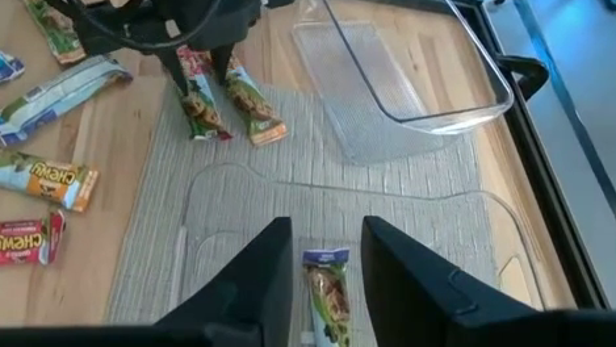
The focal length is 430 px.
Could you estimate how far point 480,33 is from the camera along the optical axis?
0.62 m

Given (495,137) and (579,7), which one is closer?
(495,137)

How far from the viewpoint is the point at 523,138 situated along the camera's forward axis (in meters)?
0.53

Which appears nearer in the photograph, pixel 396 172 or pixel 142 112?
pixel 142 112

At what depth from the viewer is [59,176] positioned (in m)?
0.34

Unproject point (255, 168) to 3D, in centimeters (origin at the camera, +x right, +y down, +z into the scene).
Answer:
(-5.2, -0.5, 41.8)

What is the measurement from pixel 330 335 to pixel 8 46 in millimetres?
407

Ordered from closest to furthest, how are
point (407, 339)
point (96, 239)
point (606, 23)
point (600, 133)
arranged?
point (407, 339), point (96, 239), point (600, 133), point (606, 23)

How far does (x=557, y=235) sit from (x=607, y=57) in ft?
8.04

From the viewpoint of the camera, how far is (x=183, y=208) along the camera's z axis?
1.236 feet

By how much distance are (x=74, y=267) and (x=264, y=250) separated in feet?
1.00

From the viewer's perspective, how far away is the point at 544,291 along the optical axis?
446 mm

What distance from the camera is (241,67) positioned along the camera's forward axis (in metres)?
0.46

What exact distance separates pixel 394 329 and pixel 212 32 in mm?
268

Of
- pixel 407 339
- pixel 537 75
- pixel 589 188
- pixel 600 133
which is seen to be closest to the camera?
pixel 407 339

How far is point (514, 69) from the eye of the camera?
0.57 meters

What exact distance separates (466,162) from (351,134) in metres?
0.14

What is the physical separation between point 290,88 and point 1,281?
1.065ft

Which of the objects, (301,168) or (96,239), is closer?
(96,239)

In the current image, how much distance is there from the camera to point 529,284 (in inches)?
17.52

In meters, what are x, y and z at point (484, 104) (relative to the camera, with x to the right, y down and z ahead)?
(0.228, -0.090, 0.562)

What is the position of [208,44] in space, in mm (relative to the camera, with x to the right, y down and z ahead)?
(-74, -95, 308)

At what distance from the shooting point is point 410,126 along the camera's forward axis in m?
0.37
